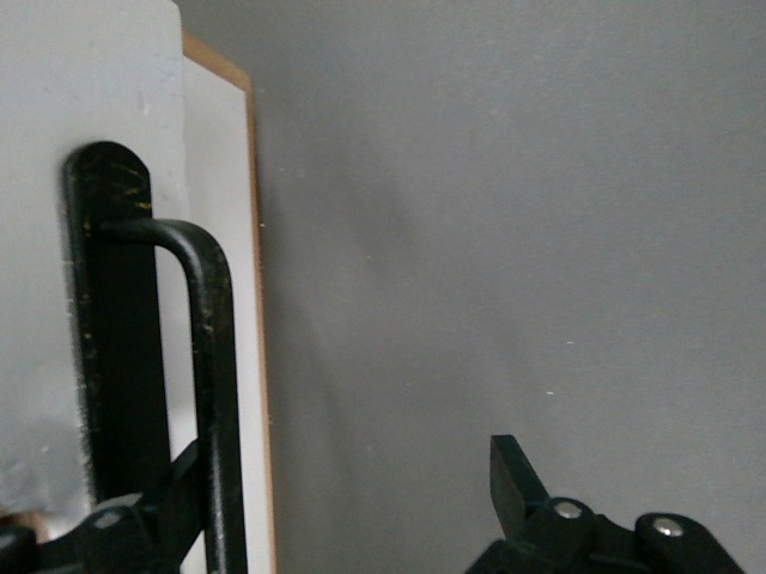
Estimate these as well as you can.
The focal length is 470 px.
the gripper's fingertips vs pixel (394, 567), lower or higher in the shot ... higher
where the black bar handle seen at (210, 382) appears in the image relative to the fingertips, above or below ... above
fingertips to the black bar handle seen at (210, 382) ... 0.068 metres
